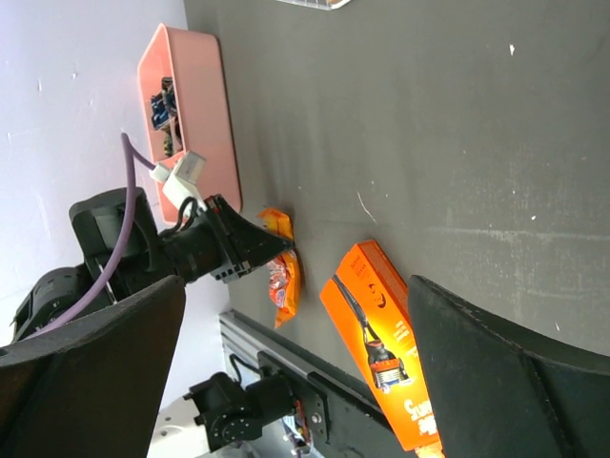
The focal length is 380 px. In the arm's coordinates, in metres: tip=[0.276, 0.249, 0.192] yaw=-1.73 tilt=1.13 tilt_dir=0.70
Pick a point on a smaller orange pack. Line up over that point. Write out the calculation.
Smaller orange pack: pixel (284, 281)
Where the gripper would land: (528, 229)
Offset right in the image ≈ -0.295 m
Offset up in the image ≈ -0.132 m
Image right, in the arm's axes = (cos(yaw), sin(yaw)) = (cos(-1.73), sin(-1.73)) = (-0.159, -0.987)
Image up, in the arm's axes = (-sin(yaw), cos(yaw)) = (0.987, -0.159)
Move = offset right * image right + offset up * image up = -0.295 * (-0.159, -0.987) + (-0.132) * (0.987, -0.159) = (-0.083, 0.312) m
Goal = tip + move = (0.276, 0.249) + (-0.083, 0.312) = (0.193, 0.561) m
Length of the move = sqrt((-0.083)^2 + 0.312^2) = 0.323 m
Already lined up (within 0.02 m)? 0.323 >= 0.02, so no
